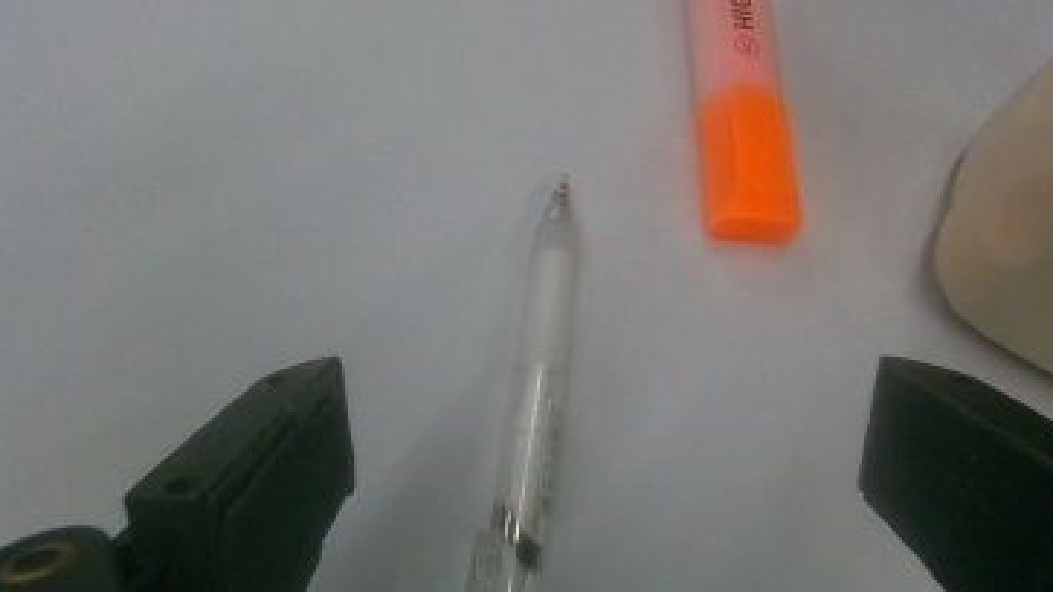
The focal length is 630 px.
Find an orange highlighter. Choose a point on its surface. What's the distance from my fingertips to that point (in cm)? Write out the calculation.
Where the fingertips would meet: at (596, 390), depth ≈ 11.4 cm
Orange highlighter: at (752, 210), depth ≈ 15.9 cm
Forward = object depth - fingertip depth = 15.9 - 11.4 = 4.5 cm
Right of the fingertips ≈ 4.3 cm
Down from the fingertips ≈ -4.2 cm
Distance = sqrt(forward^2 + right^2 + down^2) = sqrt(4.5^2 + 4.3^2 + (-4.2)^2) = 7.5 cm
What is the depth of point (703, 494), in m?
0.145
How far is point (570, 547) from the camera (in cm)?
13.7
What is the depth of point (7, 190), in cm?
14.8
